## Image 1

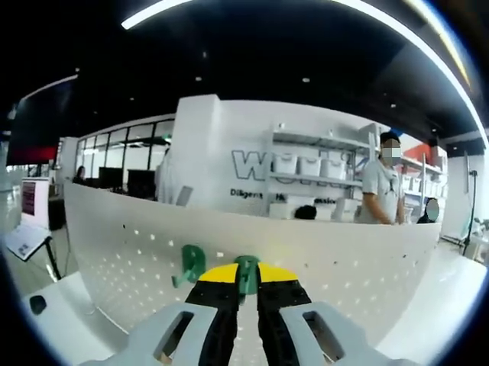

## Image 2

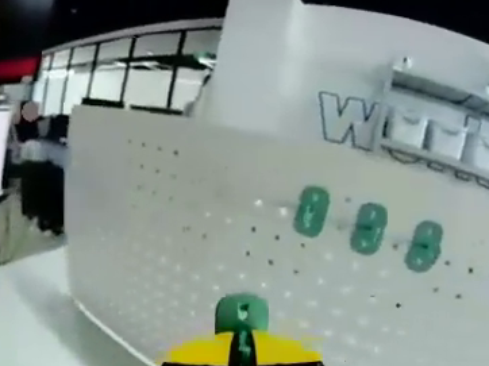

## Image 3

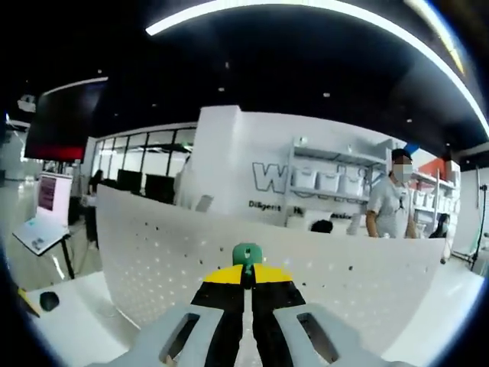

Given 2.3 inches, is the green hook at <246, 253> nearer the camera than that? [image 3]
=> nope
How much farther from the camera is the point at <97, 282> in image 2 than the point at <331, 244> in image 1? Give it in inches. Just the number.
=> 11.0
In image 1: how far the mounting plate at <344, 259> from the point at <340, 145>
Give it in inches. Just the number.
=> 100.3
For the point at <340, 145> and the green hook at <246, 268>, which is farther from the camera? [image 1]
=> point at <340, 145>
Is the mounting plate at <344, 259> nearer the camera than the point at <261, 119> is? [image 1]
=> yep
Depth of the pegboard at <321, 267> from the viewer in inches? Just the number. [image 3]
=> 6.0
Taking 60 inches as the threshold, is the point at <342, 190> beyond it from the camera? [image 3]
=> yep
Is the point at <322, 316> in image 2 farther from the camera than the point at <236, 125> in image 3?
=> nope
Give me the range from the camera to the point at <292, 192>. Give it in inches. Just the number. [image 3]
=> 101.8
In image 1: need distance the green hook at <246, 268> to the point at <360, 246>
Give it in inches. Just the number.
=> 4.2
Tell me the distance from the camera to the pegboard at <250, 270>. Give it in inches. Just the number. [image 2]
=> 10.8
